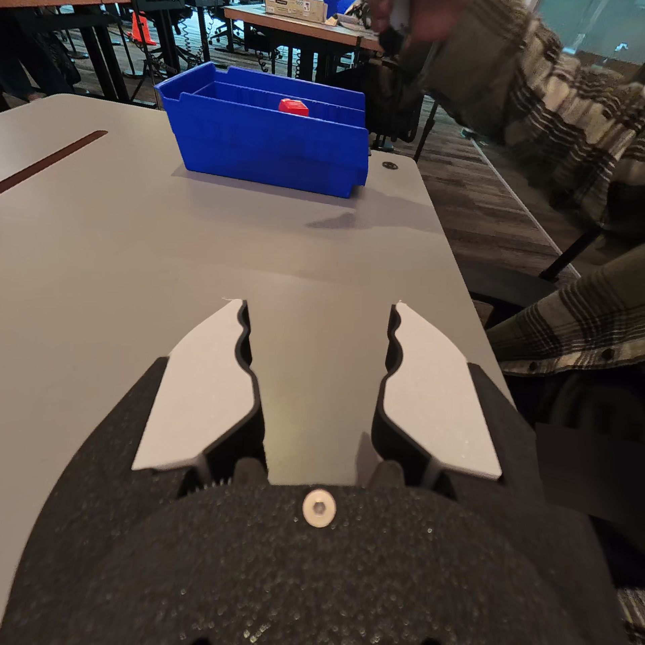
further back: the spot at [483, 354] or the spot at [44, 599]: The spot at [483, 354]
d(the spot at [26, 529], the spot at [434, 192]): 269 cm
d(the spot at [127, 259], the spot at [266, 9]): 179 cm
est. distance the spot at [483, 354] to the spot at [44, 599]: 31 cm
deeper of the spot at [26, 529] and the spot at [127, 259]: The spot at [127, 259]
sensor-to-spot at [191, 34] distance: 393 cm
